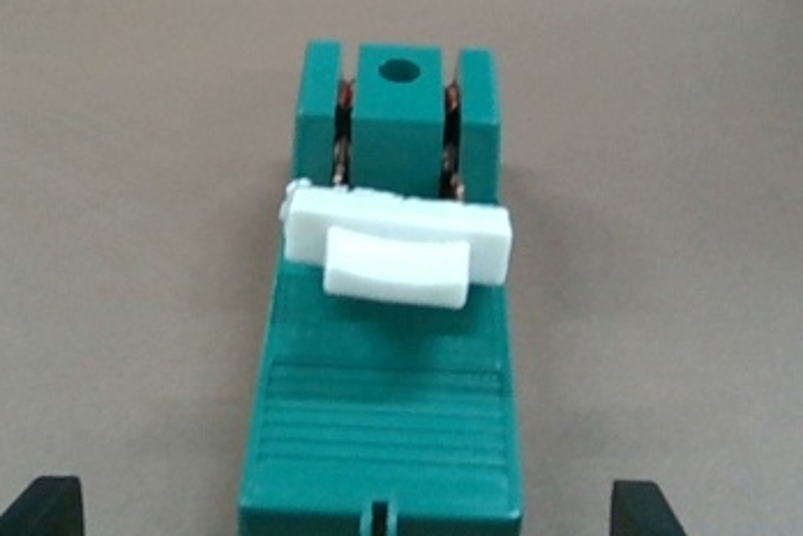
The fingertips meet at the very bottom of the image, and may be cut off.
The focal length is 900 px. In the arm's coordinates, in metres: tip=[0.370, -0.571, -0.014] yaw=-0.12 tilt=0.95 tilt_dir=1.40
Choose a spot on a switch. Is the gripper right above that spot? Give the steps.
Switch: at (391, 366)
Where the gripper would land: (348, 531)
Offset right in the picture ≈ 0.007 m
Offset up in the picture ≈ 0.013 m
Picture right, in the arm's axes = (cos(yaw), sin(yaw)) = (cos(-0.12), sin(-0.12)) = (0.993, -0.120)
Picture up, in the arm's axes = (-sin(yaw), cos(yaw)) = (0.120, 0.993)
Move = offset right × picture right + offset up × picture up = 0.007 × (0.993, -0.120) + 0.013 × (0.120, 0.993) = (0.009, 0.012) m
Target = tip + move = (0.370, -0.571) + (0.009, 0.012) = (0.379, -0.559) m
Distance to move = √(0.009² + 0.012²) = 0.015 m
Lined up (within 0.02 m)? 0.015 < 0.02, so yes
